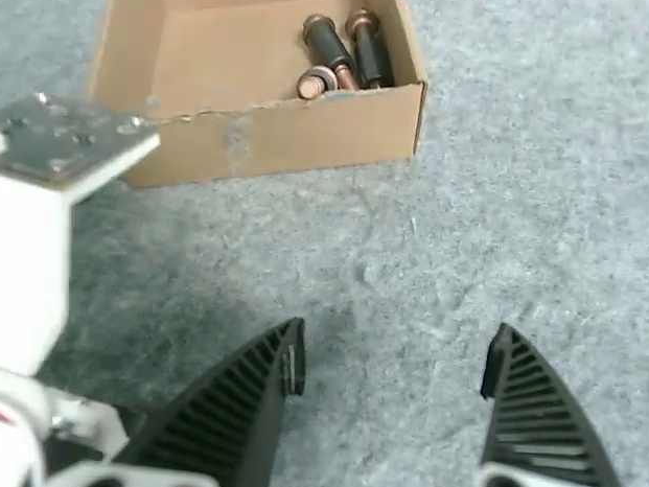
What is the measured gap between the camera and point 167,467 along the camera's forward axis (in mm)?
79

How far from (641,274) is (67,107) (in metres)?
0.225

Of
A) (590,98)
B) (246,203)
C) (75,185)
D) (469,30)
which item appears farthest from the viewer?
(469,30)

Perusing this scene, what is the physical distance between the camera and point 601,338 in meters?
0.191

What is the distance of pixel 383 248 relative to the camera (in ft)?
0.720

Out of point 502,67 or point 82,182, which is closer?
point 82,182

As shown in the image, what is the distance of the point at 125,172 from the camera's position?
237 millimetres

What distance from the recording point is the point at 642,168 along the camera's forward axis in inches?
9.20

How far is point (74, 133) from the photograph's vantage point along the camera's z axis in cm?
10.4

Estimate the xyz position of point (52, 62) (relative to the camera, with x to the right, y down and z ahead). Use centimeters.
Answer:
(-17.2, -11.5, 30.5)

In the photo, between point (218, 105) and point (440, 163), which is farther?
point (218, 105)

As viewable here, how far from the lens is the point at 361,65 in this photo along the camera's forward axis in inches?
10.44

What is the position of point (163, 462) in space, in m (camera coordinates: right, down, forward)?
(-0.027, 0.036, 0.079)

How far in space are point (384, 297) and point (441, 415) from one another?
53 millimetres

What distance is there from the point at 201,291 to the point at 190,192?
57mm

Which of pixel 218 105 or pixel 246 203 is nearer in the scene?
pixel 246 203

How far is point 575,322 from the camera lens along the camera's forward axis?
0.195 m

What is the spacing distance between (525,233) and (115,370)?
0.190 m

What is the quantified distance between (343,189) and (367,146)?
0.024 m

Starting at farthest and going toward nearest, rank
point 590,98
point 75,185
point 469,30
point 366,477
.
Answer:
1. point 469,30
2. point 590,98
3. point 366,477
4. point 75,185

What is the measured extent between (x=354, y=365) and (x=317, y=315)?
27 mm

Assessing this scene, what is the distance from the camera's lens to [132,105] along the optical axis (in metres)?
0.253

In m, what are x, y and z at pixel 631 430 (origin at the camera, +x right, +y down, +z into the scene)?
(0.115, 0.070, 0.172)
